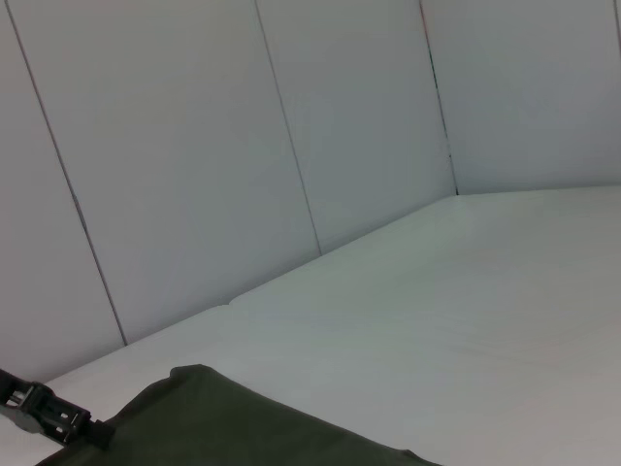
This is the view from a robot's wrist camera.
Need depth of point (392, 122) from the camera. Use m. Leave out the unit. 1.175
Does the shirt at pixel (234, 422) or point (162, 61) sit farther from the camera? point (162, 61)
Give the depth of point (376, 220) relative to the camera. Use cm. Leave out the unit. 116.2
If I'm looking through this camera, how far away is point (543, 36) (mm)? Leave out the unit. 1008
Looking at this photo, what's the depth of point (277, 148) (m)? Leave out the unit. 1.020
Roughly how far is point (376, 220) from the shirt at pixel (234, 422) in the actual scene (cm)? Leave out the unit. 68.3
